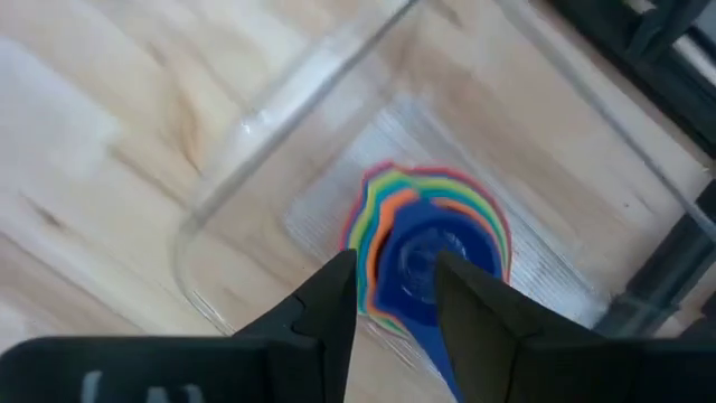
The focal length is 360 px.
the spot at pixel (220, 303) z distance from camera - 23.0 cm.
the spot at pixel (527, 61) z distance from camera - 23.2 cm.
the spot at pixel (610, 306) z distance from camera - 24.6 cm.
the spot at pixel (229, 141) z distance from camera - 22.4 cm.
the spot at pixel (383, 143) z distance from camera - 22.9 cm.
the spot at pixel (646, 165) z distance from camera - 24.1 cm.
